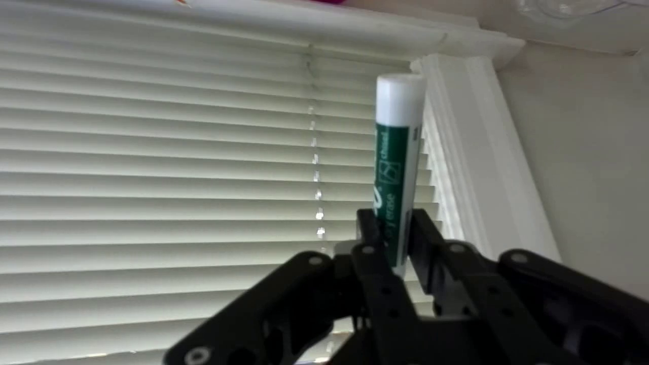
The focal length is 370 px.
1. Order the spot at (240, 288) and the spot at (428, 280) by distance to the camera: which is closest?
The spot at (428, 280) is the nearer one.
2. How far away does the spot at (89, 170) sit from the point where this was shot? Roughly is fine.
12 inches.
3. From the camera, how far is the spot at (291, 113)? Roughly is fine.
The depth is 15 inches.
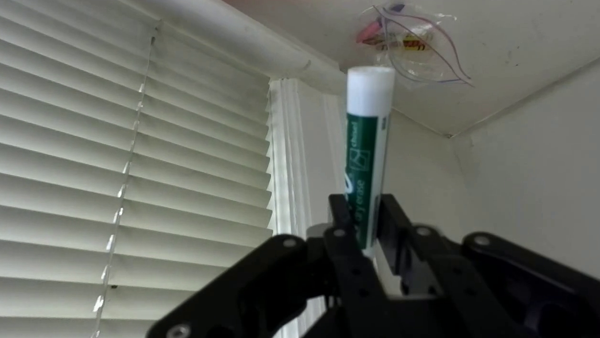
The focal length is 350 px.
4. Order the spot at (138, 16) and the spot at (36, 121) by distance to the camera: which is closest?
The spot at (36, 121) is the nearer one.
5. How far away does the spot at (425, 321) sit from the point where this was shot? Roughly is fine.
3 inches.
6. From the camera, how far is the spot at (194, 20)? Roughly is fine.
The depth is 14 inches.
